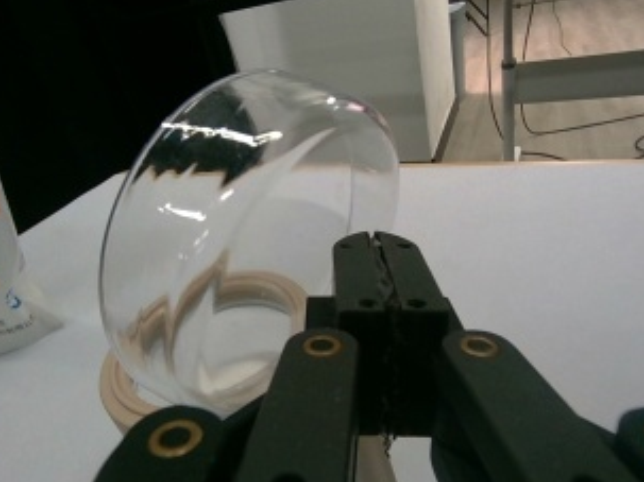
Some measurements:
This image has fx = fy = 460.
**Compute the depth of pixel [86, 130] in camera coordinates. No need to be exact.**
126 centimeters

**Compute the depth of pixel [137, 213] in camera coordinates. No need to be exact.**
14 centimeters

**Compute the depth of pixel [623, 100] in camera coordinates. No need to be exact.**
205 centimeters

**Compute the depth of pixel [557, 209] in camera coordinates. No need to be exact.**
35 centimeters

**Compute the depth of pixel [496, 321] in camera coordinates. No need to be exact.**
27 centimeters

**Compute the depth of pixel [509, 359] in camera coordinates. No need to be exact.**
7 centimeters

